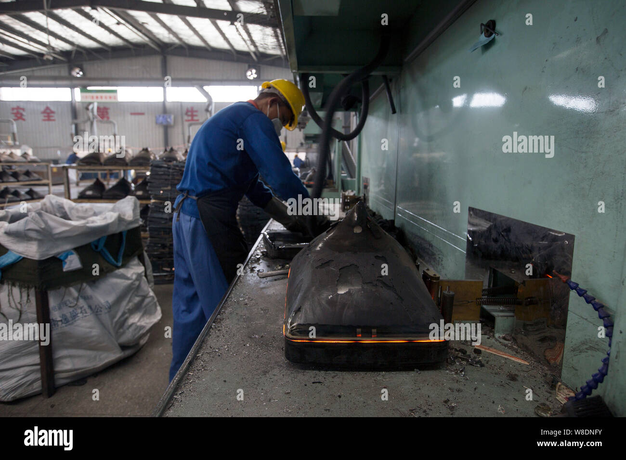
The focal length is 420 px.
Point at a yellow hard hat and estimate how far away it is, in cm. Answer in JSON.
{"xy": [288, 97], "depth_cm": 218.4}
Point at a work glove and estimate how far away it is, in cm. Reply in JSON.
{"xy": [285, 217], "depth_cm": 230.7}
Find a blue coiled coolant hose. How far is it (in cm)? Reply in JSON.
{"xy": [608, 334], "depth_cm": 99.8}
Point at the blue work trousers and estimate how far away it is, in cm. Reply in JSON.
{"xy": [192, 285], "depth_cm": 210.0}
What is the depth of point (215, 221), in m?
1.964
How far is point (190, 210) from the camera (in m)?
2.022
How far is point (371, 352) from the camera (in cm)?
114.1
